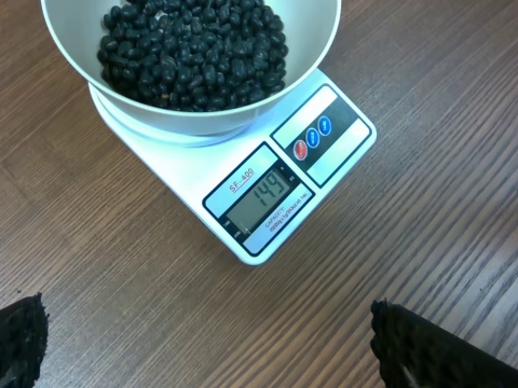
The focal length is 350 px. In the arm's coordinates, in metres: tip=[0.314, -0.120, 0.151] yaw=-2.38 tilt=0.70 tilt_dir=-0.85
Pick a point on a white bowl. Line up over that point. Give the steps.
White bowl: pixel (175, 120)
Spot straight below the gripper: (207, 296)
Gap right in the image ≈ -0.019 m
Gap up in the image ≈ 0.093 m
Image right, in the arm's axes = (cos(yaw), sin(yaw)) = (cos(-2.38), sin(-2.38)) = (-0.724, -0.690)
Image up, in the arm's axes = (-sin(yaw), cos(yaw)) = (0.690, -0.724)
Move = gap right * image right + gap up * image up = -0.019 * (-0.724, -0.690) + 0.093 * (0.690, -0.724) = (0.078, -0.054) m
Target = tip + move = (0.314, -0.120) + (0.078, -0.054) = (0.392, -0.174) m
Distance to move = sqrt(0.078^2 + (-0.054)^2) = 0.095 m
Lined up before the move (within 0.02 m)? 0.095 >= 0.02, so no
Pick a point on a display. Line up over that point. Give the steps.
Display: pixel (271, 190)
Spot straight below the gripper: (207, 296)
Gap right in the image ≈ 0.045 m
Gap up in the image ≈ 0.076 m
Image right, in the arm's axes = (cos(yaw), sin(yaw)) = (cos(-2.38), sin(-2.38)) = (-0.724, -0.690)
Image up, in the arm's axes = (-sin(yaw), cos(yaw)) = (0.690, -0.724)
Move = gap right * image right + gap up * image up = 0.045 * (-0.724, -0.690) + 0.076 * (0.690, -0.724) = (0.020, -0.086) m
Target = tip + move = (0.314, -0.120) + (0.020, -0.086) = (0.334, -0.206) m
Distance to move = sqrt(0.020^2 + (-0.086)^2) = 0.088 m
Lined up before the move (within 0.02 m)? 0.088 >= 0.02, so no
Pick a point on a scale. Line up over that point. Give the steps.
Scale: pixel (254, 176)
Spot straight below the gripper: (207, 296)
Gap right in the image ≈ 0.032 m
Gap up in the image ≈ 0.086 m
Image right, in the arm's axes = (cos(yaw), sin(yaw)) = (cos(-2.38), sin(-2.38)) = (-0.724, -0.690)
Image up, in the arm's axes = (-sin(yaw), cos(yaw)) = (0.690, -0.724)
Move = gap right * image right + gap up * image up = 0.032 * (-0.724, -0.690) + 0.086 * (0.690, -0.724) = (0.036, -0.084) m
Target = tip + move = (0.314, -0.120) + (0.036, -0.084) = (0.350, -0.204) m
Distance to move = sqrt(0.036^2 + (-0.084)^2) = 0.091 m
Lined up before the move (within 0.02 m)? 0.091 >= 0.02, so no
